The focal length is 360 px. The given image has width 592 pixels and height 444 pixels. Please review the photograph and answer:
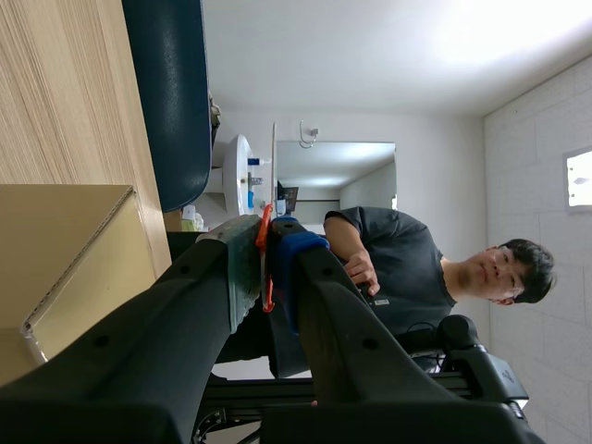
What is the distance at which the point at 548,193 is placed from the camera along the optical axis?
2.108 meters

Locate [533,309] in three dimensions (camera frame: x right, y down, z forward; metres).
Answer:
(1.452, 0.564, 2.243)

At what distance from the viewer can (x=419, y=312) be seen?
1.075 meters

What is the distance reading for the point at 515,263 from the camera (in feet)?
3.321

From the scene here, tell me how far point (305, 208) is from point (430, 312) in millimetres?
2303

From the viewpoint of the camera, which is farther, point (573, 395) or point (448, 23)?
point (573, 395)

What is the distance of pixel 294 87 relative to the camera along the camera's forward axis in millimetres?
2365

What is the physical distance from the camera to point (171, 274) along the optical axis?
88 mm

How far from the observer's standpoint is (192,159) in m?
0.612

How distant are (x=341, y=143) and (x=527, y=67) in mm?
1252

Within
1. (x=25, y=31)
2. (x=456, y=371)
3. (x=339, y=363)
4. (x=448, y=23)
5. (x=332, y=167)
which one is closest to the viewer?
(x=339, y=363)

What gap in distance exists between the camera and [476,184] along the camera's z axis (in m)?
2.726

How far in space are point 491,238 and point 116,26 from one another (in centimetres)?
279.9

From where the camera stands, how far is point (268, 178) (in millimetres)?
2752

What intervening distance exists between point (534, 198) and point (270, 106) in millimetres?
1874

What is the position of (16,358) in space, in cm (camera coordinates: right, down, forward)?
(-9.4, 4.6, 11.8)

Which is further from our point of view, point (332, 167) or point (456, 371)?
point (332, 167)

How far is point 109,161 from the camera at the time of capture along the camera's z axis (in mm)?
395

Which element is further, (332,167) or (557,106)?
(332,167)

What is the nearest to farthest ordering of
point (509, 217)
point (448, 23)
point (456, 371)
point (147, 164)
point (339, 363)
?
point (339, 363), point (147, 164), point (456, 371), point (448, 23), point (509, 217)

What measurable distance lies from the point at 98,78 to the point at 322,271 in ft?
1.250

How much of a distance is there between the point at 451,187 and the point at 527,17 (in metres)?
1.343

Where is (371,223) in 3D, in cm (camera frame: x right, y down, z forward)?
(21.1, 1.2, 110.1)
